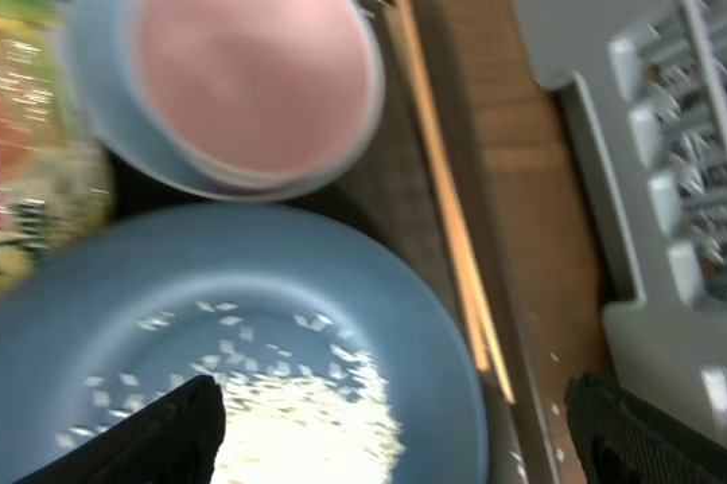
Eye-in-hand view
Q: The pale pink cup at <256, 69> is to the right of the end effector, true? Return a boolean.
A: False
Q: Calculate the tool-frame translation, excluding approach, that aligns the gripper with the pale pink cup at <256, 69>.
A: Left by 44 mm / up by 61 mm
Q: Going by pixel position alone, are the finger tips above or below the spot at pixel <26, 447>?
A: Above
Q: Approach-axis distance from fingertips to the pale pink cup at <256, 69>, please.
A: ~84 mm
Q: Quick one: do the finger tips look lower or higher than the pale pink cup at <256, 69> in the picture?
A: Lower
